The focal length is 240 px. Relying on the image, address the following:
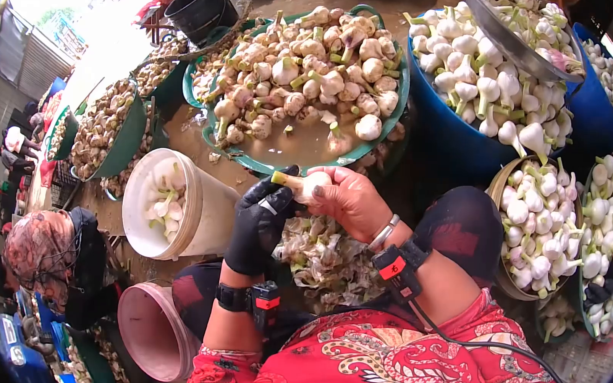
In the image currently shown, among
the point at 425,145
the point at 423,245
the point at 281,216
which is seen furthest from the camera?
the point at 425,145

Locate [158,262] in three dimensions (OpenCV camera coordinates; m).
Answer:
(-0.715, 0.355, 0.937)

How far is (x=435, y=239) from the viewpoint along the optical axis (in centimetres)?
30.0

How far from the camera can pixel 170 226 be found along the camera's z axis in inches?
26.56

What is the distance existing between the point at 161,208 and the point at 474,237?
0.768m

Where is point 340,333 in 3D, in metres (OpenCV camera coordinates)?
(0.045, 0.196, 0.277)

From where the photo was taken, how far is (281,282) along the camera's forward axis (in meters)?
0.677

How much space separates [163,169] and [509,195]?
92.8 cm

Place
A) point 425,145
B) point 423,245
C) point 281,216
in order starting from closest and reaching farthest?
point 423,245 → point 281,216 → point 425,145

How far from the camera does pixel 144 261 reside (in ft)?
3.103

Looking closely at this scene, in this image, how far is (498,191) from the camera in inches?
13.45

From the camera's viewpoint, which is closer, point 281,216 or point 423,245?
point 423,245

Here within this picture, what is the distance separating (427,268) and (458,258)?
0.189ft

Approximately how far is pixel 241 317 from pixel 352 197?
218 millimetres

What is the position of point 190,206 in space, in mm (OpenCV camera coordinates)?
(-279, 38, 514)

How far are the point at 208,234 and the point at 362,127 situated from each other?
502 mm

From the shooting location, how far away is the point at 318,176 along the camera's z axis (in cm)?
31.7

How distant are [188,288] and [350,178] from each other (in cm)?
34.8

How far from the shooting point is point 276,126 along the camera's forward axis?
0.519 m

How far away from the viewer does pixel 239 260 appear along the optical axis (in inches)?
11.58

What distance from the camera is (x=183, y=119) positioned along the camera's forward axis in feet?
3.579
